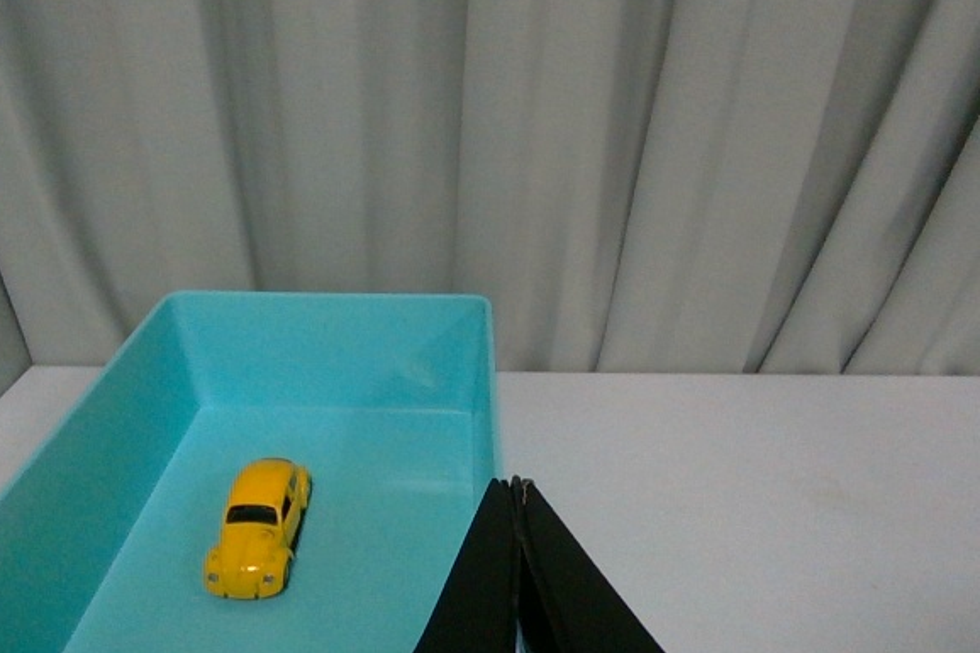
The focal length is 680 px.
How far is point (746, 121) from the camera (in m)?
0.46
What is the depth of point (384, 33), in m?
0.45
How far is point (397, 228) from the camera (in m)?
0.53
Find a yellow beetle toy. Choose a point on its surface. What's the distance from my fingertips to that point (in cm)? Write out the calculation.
Where the fingertips would meet: pixel (496, 483), depth: about 10.2 cm
Yellow beetle toy: pixel (258, 526), depth: about 38.8 cm
Ahead = object depth - fingertip depth = 38.8 - 10.2 = 28.6 cm
Right of the fingertips: about -11.1 cm
Down from the fingertips: about 8.5 cm
Distance = sqrt(ahead^2 + right^2 + down^2) = sqrt(28.6^2 + (-11.1)^2 + 8.5^2) = 31.8 cm
